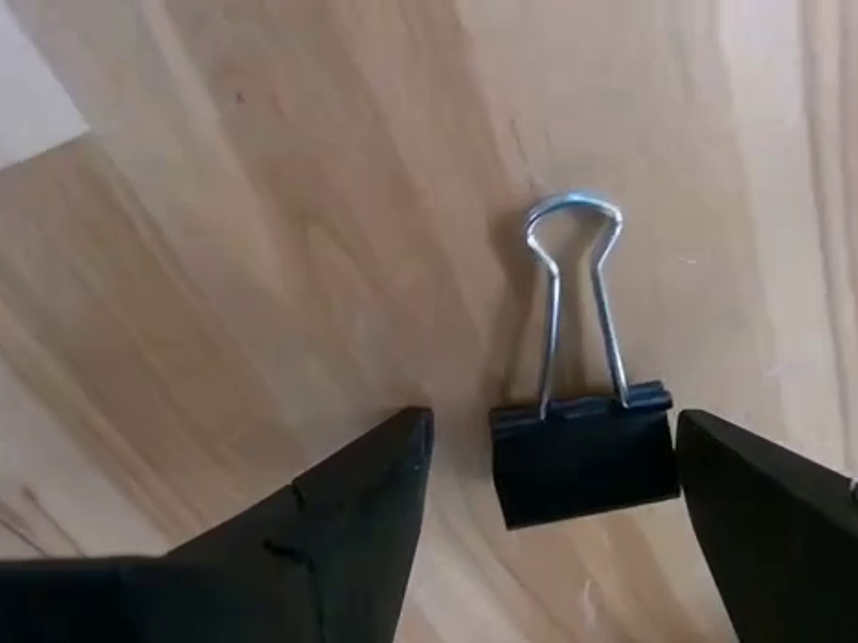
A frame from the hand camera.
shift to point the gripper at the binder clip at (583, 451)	Right by 4 mm, then down by 3 mm
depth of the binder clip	108 mm
